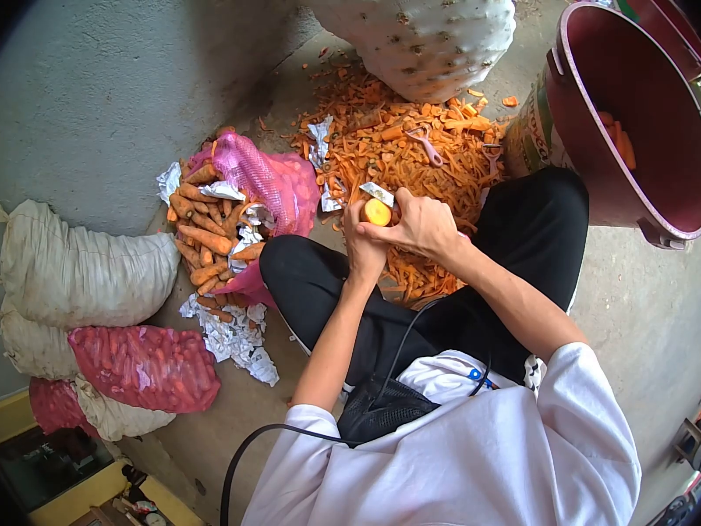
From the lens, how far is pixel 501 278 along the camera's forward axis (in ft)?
0.992

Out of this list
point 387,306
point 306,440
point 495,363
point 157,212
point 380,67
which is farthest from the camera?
point 157,212

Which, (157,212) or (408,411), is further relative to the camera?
(157,212)

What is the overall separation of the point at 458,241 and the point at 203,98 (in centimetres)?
99.9

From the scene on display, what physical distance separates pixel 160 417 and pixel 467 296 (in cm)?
149.6

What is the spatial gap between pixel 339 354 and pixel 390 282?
0.459 m

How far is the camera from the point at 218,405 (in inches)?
43.26

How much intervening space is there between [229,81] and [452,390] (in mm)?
1128

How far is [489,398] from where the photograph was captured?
10.14 inches

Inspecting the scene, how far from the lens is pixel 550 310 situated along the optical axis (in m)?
0.262

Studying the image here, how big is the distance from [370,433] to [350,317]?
0.572ft

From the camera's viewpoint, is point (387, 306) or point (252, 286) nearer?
point (387, 306)

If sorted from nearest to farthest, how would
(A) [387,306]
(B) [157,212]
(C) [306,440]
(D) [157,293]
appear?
1. (C) [306,440]
2. (A) [387,306]
3. (D) [157,293]
4. (B) [157,212]

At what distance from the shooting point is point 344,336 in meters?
0.391

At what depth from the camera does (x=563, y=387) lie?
0.199 meters

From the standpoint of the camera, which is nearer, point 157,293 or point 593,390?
point 593,390

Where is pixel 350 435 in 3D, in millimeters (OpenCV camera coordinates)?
(-1, 239, 320)

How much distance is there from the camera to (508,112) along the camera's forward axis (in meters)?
0.636

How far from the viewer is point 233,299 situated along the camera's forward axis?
0.926m

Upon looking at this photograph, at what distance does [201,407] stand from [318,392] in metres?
0.902

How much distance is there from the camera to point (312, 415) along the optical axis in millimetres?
323

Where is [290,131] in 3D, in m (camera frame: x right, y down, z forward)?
(-0.211, -0.458, 0.845)

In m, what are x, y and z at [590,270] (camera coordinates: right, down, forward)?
(0.786, 0.024, 0.619)
